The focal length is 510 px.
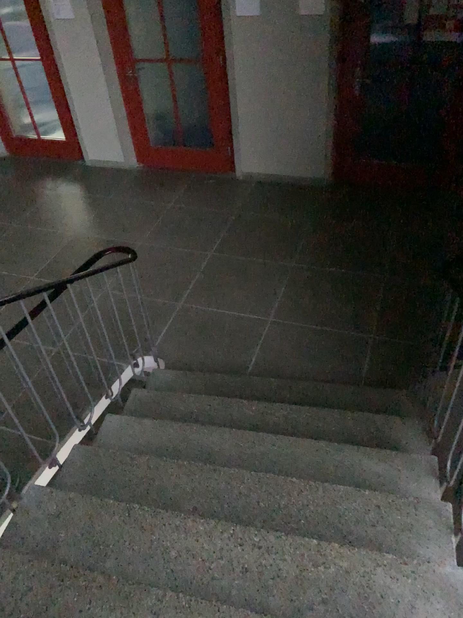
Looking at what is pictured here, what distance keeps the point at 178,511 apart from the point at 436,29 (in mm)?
4038

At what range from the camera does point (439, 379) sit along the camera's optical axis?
271cm

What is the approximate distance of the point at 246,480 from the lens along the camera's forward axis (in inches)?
84.8

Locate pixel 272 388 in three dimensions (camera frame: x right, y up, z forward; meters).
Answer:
(0.25, -0.51, 3.07)

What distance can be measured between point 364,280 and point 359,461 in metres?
1.95

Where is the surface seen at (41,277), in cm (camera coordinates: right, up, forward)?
(-156, 20, 422)

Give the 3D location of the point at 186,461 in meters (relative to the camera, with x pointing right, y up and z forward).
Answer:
(-0.20, -0.71, 2.29)

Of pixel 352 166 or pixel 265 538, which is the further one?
pixel 352 166

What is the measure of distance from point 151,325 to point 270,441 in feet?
5.20

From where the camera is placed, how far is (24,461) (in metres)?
2.87

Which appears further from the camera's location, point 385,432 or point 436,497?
point 385,432

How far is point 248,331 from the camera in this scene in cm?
369

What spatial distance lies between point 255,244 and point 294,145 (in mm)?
1159

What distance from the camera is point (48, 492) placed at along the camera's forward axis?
80.3 inches

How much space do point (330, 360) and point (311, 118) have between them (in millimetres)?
2456

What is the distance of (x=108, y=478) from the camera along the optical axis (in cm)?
216

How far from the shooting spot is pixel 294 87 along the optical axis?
4.57 m

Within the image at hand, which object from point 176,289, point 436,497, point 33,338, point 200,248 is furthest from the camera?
point 200,248

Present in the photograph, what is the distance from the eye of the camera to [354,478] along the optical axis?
2188mm

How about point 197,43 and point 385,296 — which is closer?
point 385,296

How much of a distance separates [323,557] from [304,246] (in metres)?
3.00

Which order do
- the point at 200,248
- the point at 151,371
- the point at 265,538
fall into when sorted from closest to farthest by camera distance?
the point at 265,538 → the point at 151,371 → the point at 200,248

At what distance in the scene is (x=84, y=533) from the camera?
6.06 feet
